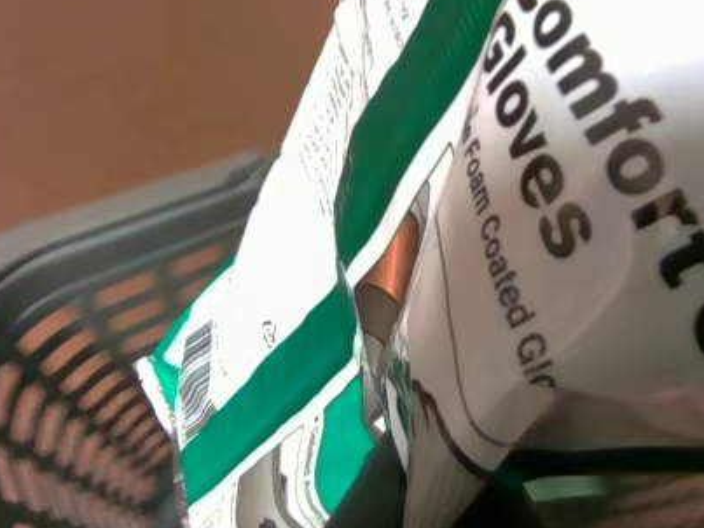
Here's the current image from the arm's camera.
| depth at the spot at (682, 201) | 0.06 meters |
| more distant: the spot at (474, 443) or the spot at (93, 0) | the spot at (93, 0) |
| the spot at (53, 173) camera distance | 0.49 meters |
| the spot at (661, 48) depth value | 0.06 meters |
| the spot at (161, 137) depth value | 0.50 meters |
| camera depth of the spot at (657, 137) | 0.06 meters |
